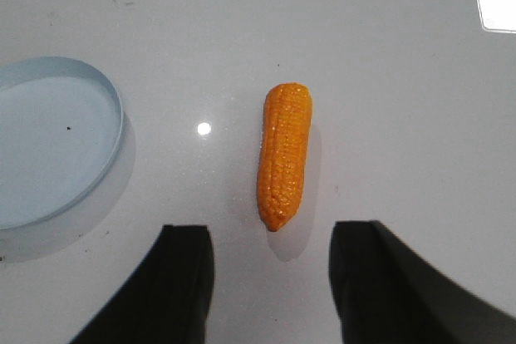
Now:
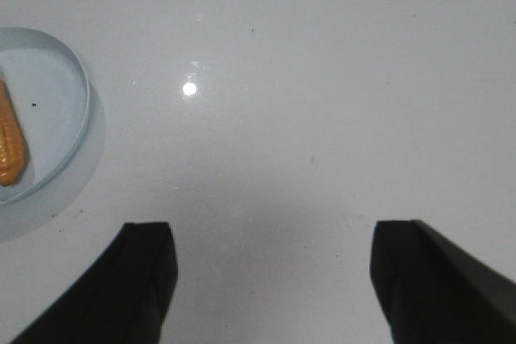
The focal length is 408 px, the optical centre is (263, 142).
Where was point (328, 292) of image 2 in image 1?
hidden
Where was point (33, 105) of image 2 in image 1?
[68, 128]
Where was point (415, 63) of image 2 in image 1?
[433, 103]
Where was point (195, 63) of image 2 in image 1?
[220, 94]
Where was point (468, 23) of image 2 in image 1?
[483, 67]
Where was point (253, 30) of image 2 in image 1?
[277, 67]
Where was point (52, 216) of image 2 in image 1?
[79, 235]
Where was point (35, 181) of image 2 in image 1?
[65, 201]
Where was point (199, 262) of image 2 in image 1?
[218, 286]
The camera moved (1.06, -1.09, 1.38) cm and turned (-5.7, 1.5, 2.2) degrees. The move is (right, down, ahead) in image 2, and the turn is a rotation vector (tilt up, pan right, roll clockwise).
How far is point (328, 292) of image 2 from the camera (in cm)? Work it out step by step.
Match in image 1: hidden, so can't triangulate
Estimated depth ≈ 31.6 cm
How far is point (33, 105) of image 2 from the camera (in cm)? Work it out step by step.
Match in image 1: (68, 128)
Lens distortion: small
Corrected for the turn = (68, 128) rotated by (5.7, -1.5, -2.2) degrees = (52, 95)
Parallax in x = 52 − 33 = 19 px
Pixels from centre = 52 − 263 = -211 px
Depth = (focal length × move right − pixels from centre × move ahead) / parallax = (408 × 1.06 − (-211) × 1.38) / 19 = (432.48 − (-291.18)) / 19 = 723.66 / 19 = 38.1 cm
